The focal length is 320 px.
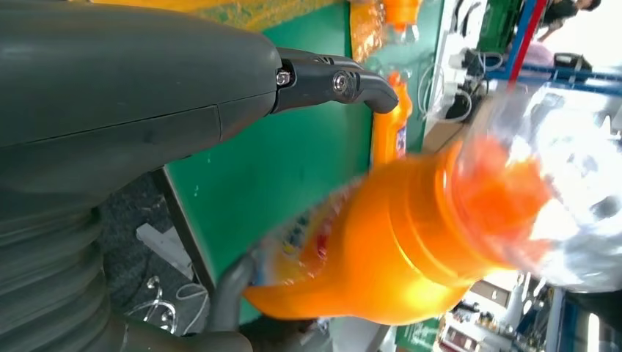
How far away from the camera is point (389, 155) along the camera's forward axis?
24.09 inches

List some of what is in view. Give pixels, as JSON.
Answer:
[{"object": "held bottle", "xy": [411, 235]}]
